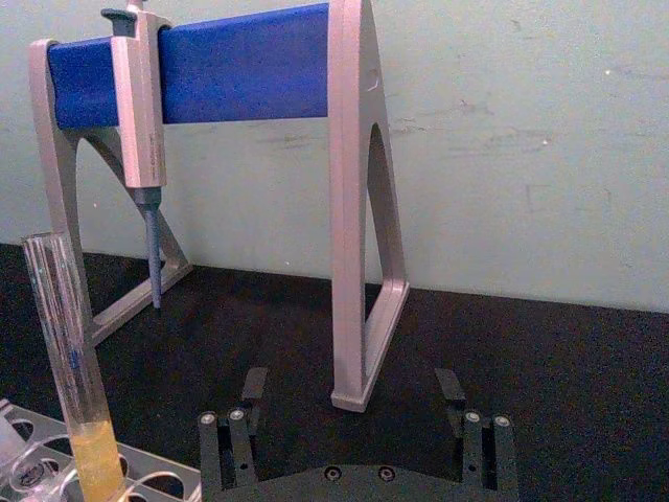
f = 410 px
Operator: Okay, the spot at [423, 361] versus the spot at [349, 288]: which one's closer to the camera?
Robot: spot at [349, 288]
Operator: Okay, the spot at [584, 83] versus the spot at [630, 417]: which one's closer to the camera?
Robot: spot at [630, 417]
Operator: Give an estimate of the distance between the spot at [630, 417] and the spot at [152, 95]. In cm, please.
Robot: 39.5
Operator: The spot at [423, 361] and the spot at [584, 83]: distance in cm?
Robot: 25.2
Operator: I'd like the distance from the camera to the spot at [438, 449]. In cm, please.
Robot: 27.0
Operator: Find the depth of the spot at [152, 95]. In cm, please.
Robot: 28.9
Operator: The spot at [199, 109] is how far from the spot at [349, 288] in cm?
Robot: 16.8
Operator: Camera distance of the spot at [199, 109] in cm?
Robot: 29.6
